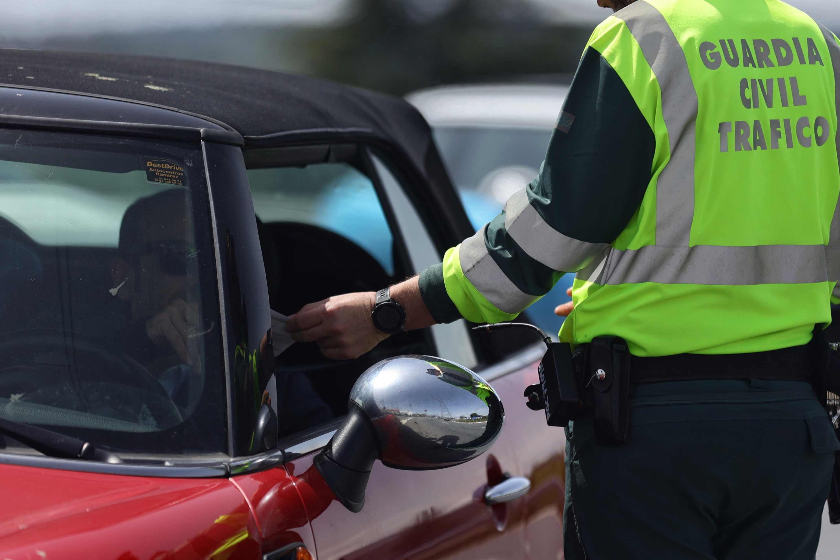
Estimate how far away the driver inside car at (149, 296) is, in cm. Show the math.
Edges: (171, 188), (180, 405)
True size ≈ 30.1 cm
Size in the image = √((180 - 171)² + (405 - 188)²) = 217 px
Focal length ≈ 5050 px
Distance from the camera = focal length · true size / size in the image = 5050 · 30.1 / 217 = 700.5 cm
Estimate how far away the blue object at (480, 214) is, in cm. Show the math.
Edges: (325, 196), (574, 279)
True size ≈ 40.6 cm
Size in the image = √((574 - 325)² + (279 - 196)²) = 262 px
Distance from the camera = focal length · true size / size in the image = 5050 · 40.6 / 262 = 782.6 cm
